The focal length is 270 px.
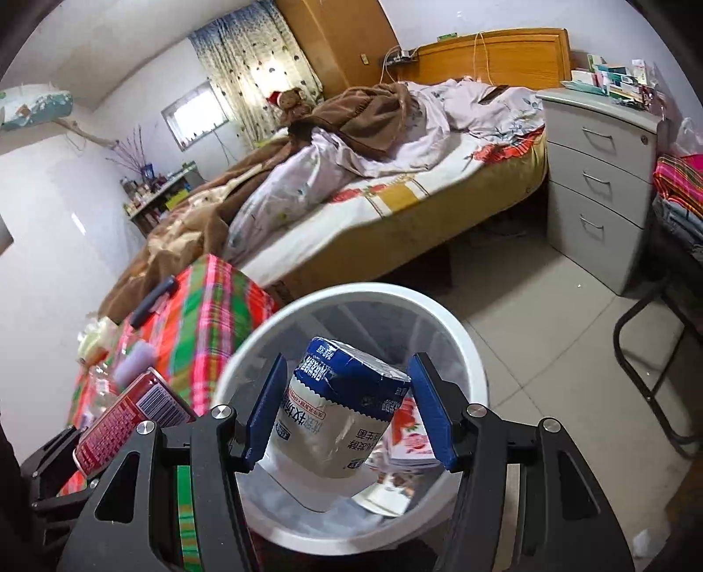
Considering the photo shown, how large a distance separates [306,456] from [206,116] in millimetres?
2893

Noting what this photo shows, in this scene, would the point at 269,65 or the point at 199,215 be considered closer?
the point at 199,215

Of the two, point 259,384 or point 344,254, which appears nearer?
point 259,384

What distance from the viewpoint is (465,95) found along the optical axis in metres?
0.830

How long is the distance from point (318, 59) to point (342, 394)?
8.177ft

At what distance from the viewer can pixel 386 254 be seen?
65.8 centimetres

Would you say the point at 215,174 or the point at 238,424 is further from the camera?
the point at 215,174

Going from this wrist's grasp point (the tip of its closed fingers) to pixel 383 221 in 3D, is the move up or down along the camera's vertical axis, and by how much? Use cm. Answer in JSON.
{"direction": "up", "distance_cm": 20.1}

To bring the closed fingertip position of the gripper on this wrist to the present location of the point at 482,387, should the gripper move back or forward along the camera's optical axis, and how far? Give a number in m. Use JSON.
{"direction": "forward", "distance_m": 0.020}

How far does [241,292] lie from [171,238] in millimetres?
672

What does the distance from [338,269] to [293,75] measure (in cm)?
236.8

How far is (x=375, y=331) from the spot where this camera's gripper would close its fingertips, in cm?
16.4

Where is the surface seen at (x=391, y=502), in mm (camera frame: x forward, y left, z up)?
(189, -43, -191)

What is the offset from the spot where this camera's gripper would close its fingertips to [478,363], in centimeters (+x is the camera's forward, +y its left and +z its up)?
(3.2, -8.9, -1.1)

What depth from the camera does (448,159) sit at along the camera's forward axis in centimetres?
68.1

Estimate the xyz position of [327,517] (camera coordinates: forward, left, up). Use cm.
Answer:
(17.4, 1.5, -19.5)

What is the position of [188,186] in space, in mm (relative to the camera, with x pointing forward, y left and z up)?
(1943, 1360, 922)

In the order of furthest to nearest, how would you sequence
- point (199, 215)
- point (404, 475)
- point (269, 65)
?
point (269, 65), point (199, 215), point (404, 475)

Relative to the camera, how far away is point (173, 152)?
2000mm

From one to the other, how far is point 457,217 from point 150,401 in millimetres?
727

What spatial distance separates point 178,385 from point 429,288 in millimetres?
794

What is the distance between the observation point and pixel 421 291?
891 millimetres

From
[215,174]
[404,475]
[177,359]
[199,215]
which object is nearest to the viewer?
[404,475]

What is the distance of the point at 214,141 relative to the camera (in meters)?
2.107

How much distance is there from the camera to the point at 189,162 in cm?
211.7

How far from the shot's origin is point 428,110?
0.804 meters

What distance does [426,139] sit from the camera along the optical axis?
2.414 feet
